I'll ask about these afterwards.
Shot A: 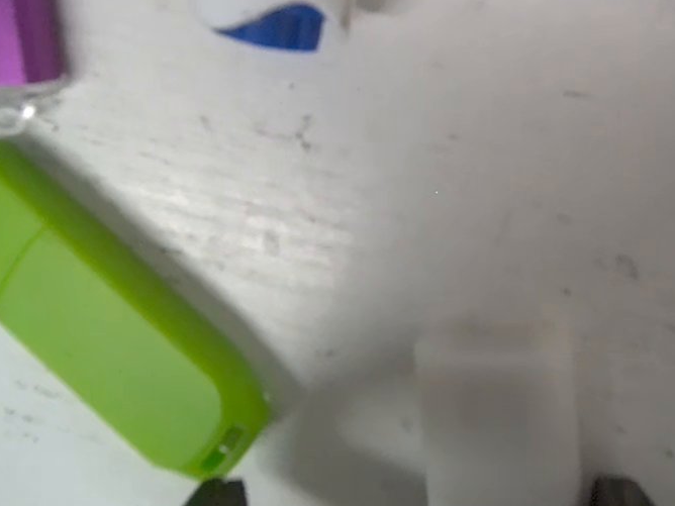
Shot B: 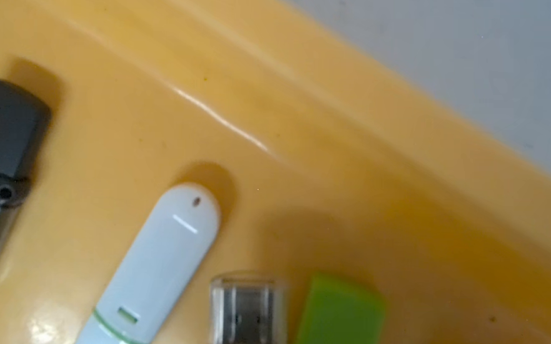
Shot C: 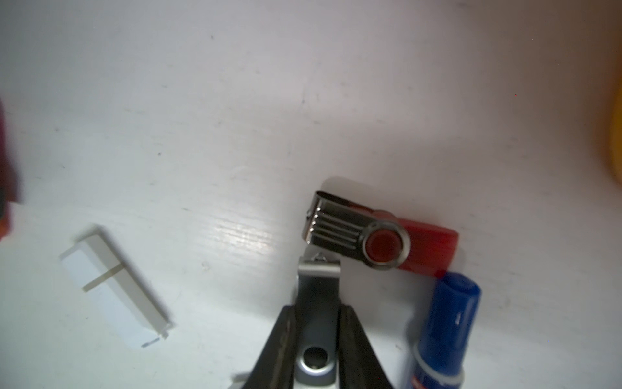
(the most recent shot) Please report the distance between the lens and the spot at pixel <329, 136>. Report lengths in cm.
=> Somewhere near 8.3 centimetres.
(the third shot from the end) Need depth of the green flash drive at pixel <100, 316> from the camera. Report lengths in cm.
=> Somewhere near 10.4 centimetres.
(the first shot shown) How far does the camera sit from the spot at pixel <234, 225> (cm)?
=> 10.4 centimetres or so.
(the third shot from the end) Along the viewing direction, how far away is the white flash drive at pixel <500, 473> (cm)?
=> 9.7 centimetres.
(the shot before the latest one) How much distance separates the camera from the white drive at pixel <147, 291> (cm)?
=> That's 10.1 centimetres.
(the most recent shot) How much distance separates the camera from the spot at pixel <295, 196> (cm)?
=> The spot at pixel <295, 196> sits about 9.0 centimetres away.
